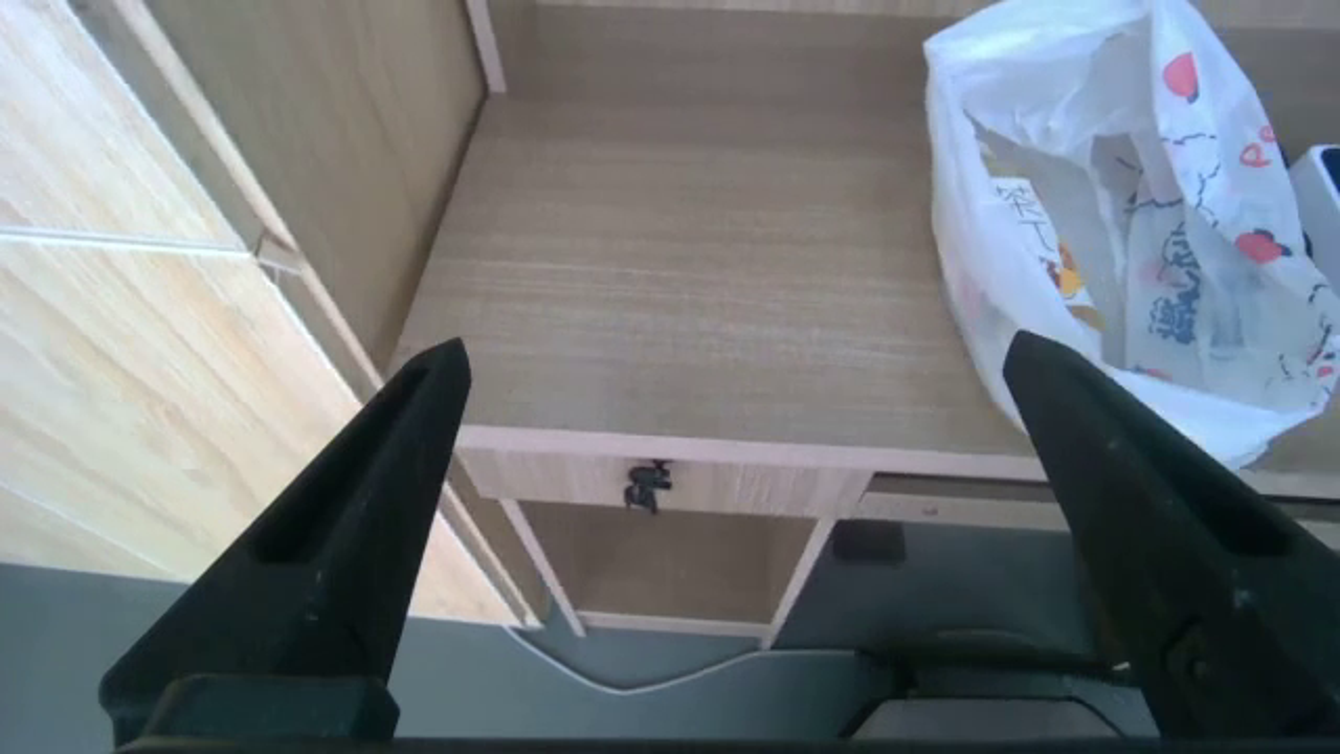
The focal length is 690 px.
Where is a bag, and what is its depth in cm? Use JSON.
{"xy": [1119, 233], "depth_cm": 50.1}
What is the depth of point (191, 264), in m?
0.353
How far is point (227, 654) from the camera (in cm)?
7.0
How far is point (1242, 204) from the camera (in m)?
0.441
